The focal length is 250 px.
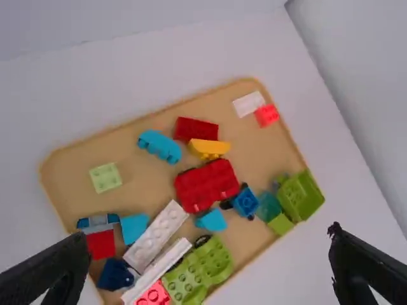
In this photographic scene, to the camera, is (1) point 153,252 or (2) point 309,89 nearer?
(1) point 153,252

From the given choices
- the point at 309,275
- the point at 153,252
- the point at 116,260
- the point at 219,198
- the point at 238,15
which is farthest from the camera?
the point at 238,15

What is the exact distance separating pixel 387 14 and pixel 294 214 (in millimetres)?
383

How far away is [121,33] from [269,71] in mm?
280

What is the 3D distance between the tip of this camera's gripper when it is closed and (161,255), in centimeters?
23.7

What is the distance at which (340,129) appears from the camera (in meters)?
0.530

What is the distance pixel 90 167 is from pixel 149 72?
0.175 metres

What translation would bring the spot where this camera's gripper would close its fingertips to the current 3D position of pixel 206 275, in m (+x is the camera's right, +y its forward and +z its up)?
(-0.004, 0.233, -0.126)

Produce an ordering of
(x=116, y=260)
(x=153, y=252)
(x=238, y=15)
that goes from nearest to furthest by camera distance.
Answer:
(x=116, y=260), (x=153, y=252), (x=238, y=15)

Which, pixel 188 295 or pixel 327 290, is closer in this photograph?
pixel 188 295

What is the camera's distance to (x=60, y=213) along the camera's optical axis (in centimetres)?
30.1

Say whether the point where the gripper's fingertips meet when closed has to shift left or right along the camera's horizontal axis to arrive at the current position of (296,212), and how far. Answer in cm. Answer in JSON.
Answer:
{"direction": "right", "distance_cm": 13.3}

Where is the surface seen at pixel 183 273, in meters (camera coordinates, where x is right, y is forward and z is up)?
(-0.033, 0.317, -0.151)

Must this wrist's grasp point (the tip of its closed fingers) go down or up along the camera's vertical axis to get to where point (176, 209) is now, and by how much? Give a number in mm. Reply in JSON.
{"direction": "down", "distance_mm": 40}

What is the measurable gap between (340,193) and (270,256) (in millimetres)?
201

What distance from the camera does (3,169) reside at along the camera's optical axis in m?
0.294

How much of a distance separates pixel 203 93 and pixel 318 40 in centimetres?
32.4

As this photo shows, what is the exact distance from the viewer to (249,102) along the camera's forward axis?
44.1cm

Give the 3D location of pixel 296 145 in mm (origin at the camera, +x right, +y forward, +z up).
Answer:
(162, 459, 18)

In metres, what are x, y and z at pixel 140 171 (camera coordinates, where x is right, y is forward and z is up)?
(-0.097, 0.349, -0.024)

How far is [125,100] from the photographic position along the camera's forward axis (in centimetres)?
37.0

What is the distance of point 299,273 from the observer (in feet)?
1.344

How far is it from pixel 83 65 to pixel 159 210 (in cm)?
23.8

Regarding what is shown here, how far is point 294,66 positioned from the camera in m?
0.522

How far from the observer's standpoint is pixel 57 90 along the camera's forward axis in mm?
338

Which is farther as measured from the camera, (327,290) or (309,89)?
(309,89)

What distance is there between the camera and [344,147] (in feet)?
1.711
